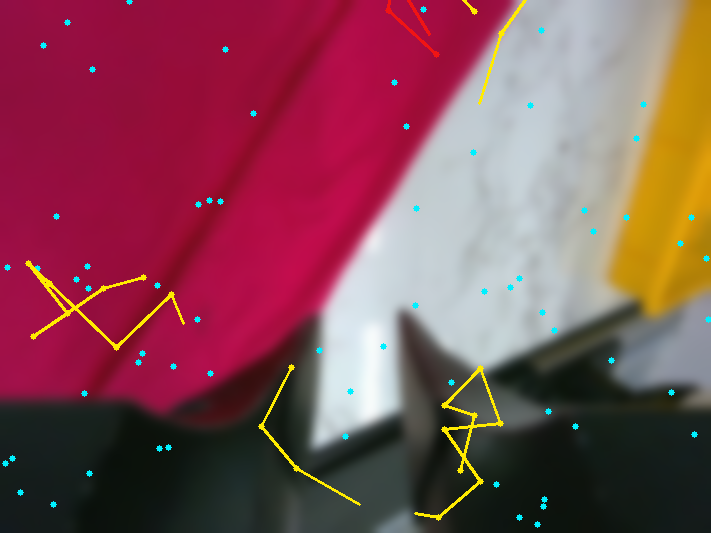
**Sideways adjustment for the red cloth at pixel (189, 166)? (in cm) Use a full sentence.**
With respect to the gripper tips, the lateral displacement of the red cloth at pixel (189, 166) is 8.5 cm left.

